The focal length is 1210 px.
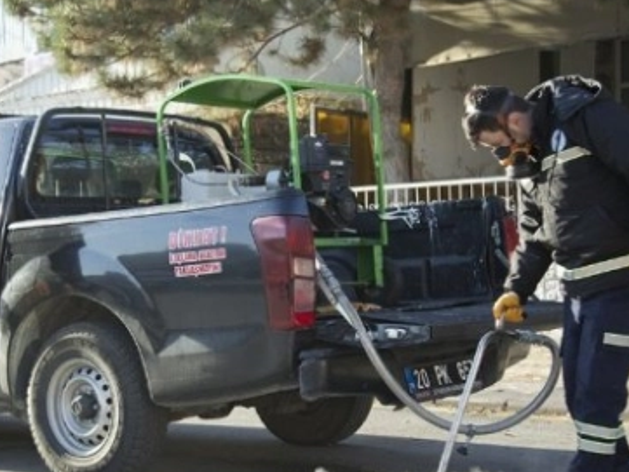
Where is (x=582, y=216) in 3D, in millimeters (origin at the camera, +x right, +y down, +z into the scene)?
(1074, -75, 4956)

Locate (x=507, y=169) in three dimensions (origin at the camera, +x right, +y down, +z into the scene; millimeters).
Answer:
(816, -279, 5207)

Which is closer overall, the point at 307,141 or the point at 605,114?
the point at 605,114

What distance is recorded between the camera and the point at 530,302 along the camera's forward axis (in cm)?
619

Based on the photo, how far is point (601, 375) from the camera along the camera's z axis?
4897 millimetres

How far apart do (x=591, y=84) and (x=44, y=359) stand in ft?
9.31

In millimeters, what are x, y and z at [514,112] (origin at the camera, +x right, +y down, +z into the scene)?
(813, -503, 5017)

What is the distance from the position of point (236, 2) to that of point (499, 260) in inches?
271

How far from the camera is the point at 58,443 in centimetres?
583

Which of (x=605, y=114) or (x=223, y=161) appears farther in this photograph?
(x=223, y=161)

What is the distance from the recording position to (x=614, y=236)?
4916 mm

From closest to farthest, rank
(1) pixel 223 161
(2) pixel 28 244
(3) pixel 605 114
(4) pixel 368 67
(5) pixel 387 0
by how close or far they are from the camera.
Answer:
(3) pixel 605 114, (2) pixel 28 244, (1) pixel 223 161, (5) pixel 387 0, (4) pixel 368 67

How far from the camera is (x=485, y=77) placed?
1773 centimetres

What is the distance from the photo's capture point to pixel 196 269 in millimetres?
5274

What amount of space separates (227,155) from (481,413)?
279cm

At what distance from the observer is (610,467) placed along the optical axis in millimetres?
4981

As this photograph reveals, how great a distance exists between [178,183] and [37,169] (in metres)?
0.92

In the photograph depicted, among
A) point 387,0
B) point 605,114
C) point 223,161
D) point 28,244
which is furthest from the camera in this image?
point 387,0

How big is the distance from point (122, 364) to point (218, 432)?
2.43m

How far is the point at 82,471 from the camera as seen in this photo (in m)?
5.74

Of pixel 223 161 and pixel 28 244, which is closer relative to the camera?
pixel 28 244

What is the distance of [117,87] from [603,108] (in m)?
9.36

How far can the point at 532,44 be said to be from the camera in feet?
49.5
